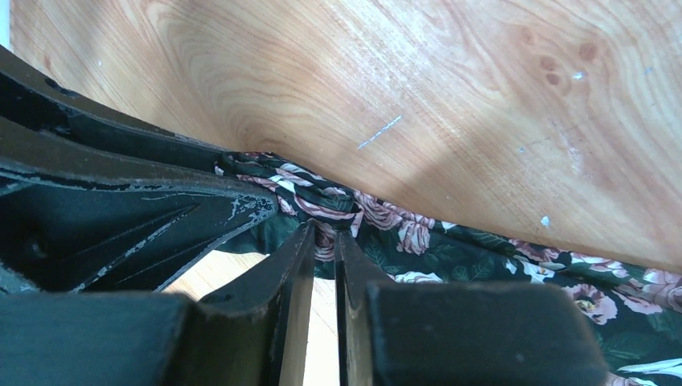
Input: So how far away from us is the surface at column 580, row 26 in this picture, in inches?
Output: approximately 4.1 in
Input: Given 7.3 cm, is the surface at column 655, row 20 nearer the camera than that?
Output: no
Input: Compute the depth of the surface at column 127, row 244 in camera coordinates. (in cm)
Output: approximately 11.3 cm
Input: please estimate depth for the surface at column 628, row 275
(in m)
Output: approximately 0.118 m
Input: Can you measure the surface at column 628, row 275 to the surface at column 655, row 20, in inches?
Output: approximately 3.2 in
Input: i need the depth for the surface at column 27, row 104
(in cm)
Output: approximately 10.3 cm
